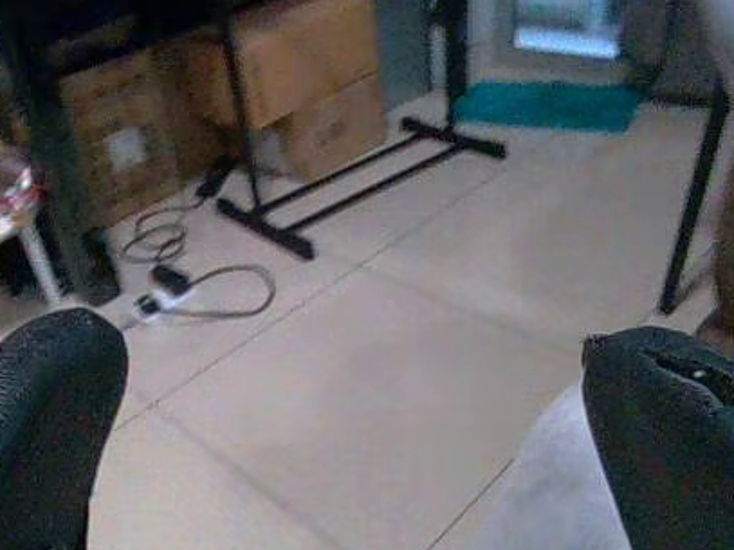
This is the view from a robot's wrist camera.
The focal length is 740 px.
(1) In this photo, does the spot at pixel [73, 242] lie less than 250cm from the point the shot was taken from? Yes or no?
Solution: Yes.
(2) I'd like the distance from the camera to the spot at pixel [516, 520]. Answer in a sentence.
Solution: The camera's distance to the spot at pixel [516, 520] comes out to 69.0cm.
(3) Which of these is closer to the viewer: the spot at pixel [0, 60] or the spot at pixel [321, 507]? Answer in a sentence.
Solution: Weighing the spot at pixel [0, 60] against the spot at pixel [321, 507] for camera distance, the nearer is the spot at pixel [321, 507].
(4) what is distance of the spot at pixel [639, 363] to the camera
Answer in a sentence.
Solution: From the viewpoint of this photo, the spot at pixel [639, 363] is 8.4cm away.
(5) The spot at pixel [296, 534] is how far from the camera? Answer in a sentence.
Solution: The spot at pixel [296, 534] appears at a camera distance of 102.8cm.
